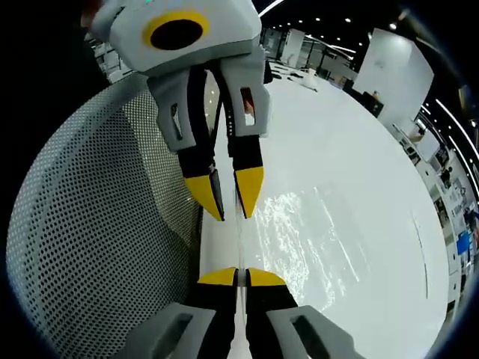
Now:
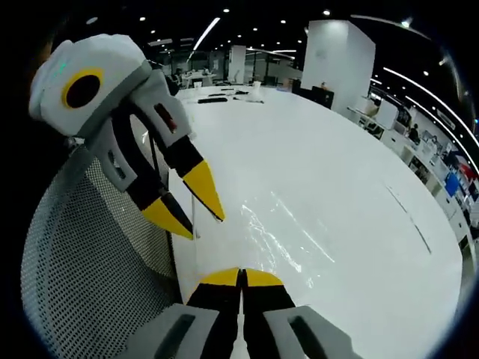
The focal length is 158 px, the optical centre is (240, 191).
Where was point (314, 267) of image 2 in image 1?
[337, 273]
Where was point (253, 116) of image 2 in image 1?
[306, 102]
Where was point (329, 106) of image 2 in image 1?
[376, 116]
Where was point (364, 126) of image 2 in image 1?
[404, 148]
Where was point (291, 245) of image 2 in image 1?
[323, 244]
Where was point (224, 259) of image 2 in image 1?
[257, 241]
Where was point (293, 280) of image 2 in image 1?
[316, 281]
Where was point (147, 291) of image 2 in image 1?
[163, 257]
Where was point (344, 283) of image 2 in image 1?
[355, 297]
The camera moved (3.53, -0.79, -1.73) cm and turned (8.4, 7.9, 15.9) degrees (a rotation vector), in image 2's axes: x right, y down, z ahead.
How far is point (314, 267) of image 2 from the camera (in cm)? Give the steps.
Same point in image 1: (337, 273)
Lens distortion: too large to triangulate
Depth by eye: about 18.7 cm
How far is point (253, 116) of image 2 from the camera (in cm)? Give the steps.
Same point in image 1: (306, 102)
Lens distortion: too large to triangulate
Depth by eye: about 60.4 cm
